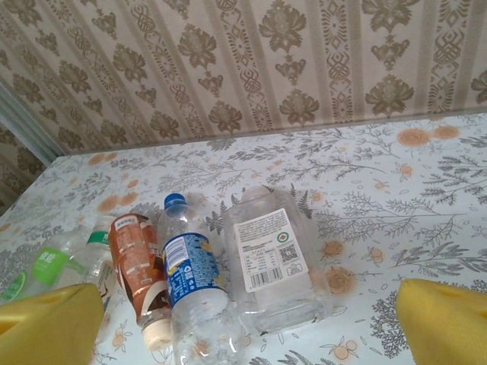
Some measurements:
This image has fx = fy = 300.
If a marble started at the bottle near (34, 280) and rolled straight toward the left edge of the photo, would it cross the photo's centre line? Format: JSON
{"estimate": "no"}

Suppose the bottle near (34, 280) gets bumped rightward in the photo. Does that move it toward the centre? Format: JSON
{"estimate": "yes"}

